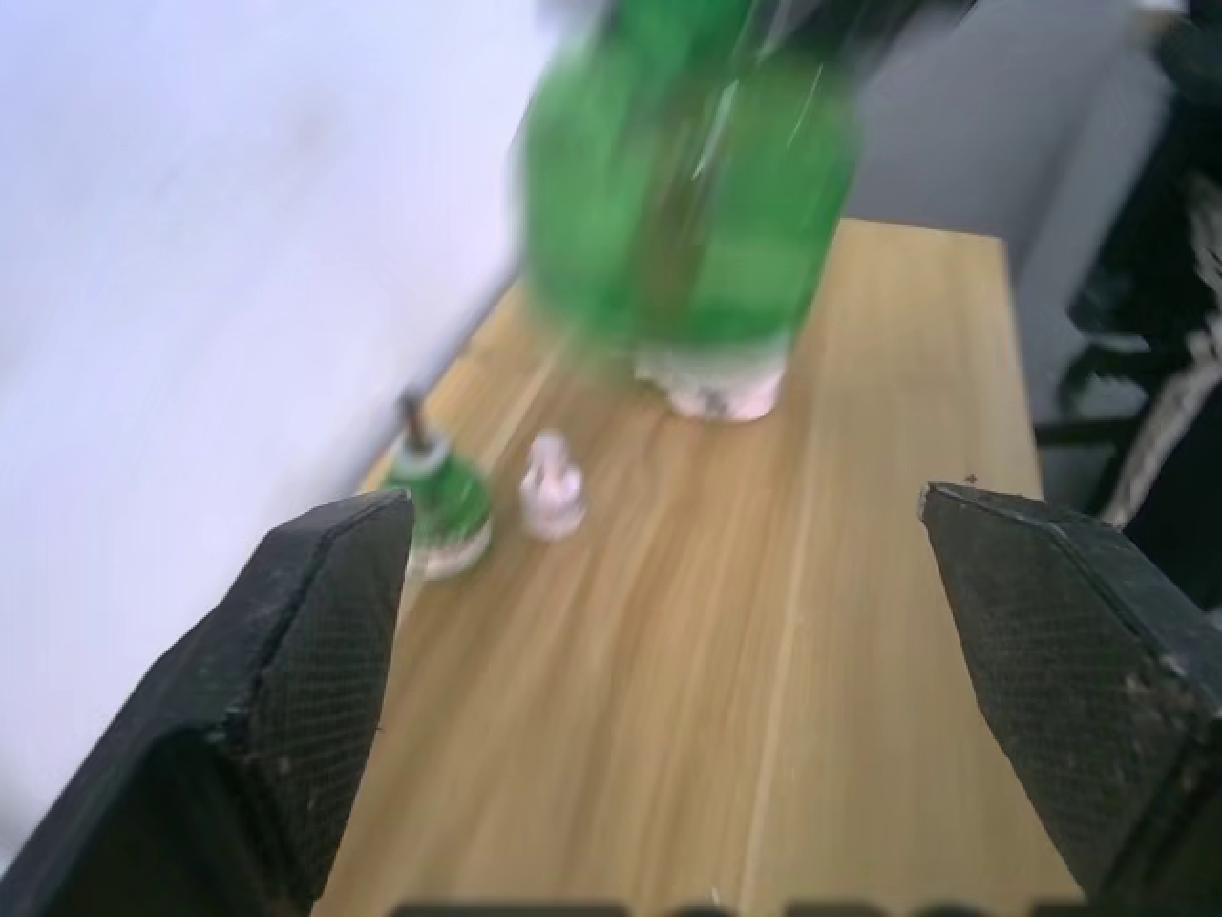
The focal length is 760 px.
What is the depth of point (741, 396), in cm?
35.2
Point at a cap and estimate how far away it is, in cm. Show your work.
Location: (554, 484)
Opposite edges: (552, 430), (552, 539)
Apparent size = 539 - 430 = 109 px
Physical size ≈ 4.4 cm
Depth = focal length * physical size / apparent size = 760 * 4.4 / 109 = 30.7 cm
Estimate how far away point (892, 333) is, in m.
0.413
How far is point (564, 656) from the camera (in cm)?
26.3
